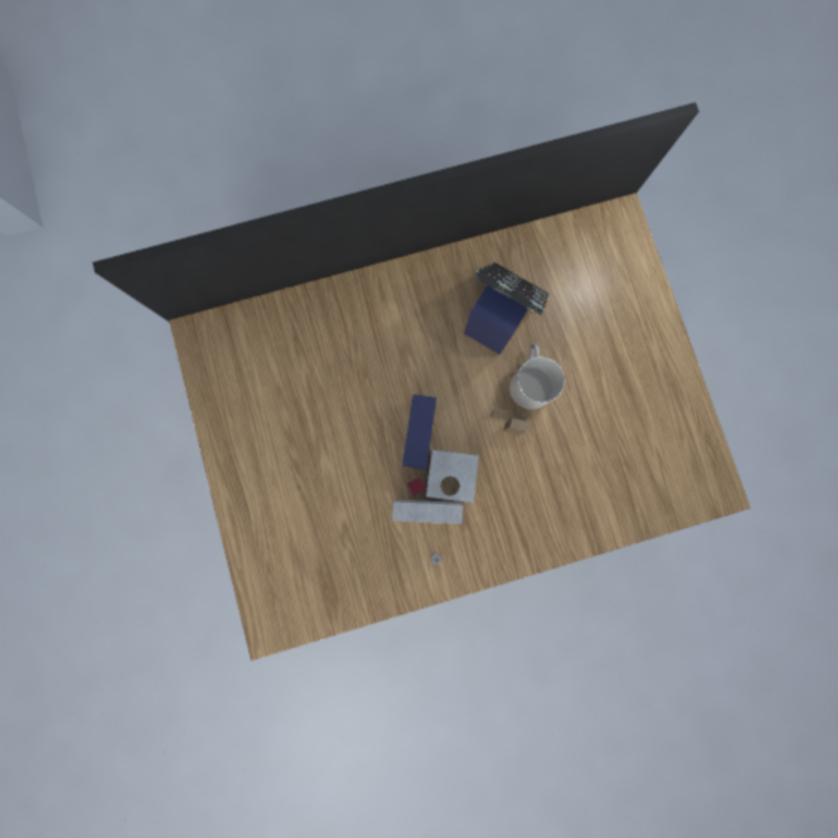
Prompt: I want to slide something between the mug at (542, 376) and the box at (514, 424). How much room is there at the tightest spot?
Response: 41 mm

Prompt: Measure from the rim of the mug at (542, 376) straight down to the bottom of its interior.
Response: 92 mm

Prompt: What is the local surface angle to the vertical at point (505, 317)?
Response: 89 deg

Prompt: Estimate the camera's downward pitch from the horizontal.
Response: 83 deg

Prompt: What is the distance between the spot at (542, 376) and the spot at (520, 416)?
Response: 109 mm

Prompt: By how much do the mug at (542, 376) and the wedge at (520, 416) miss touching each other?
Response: 16 mm

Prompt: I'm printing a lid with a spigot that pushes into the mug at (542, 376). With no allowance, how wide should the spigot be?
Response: 91 mm

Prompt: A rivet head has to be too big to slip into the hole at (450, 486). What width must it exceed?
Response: 41 mm

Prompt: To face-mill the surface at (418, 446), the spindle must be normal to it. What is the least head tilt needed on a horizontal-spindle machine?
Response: 90 deg

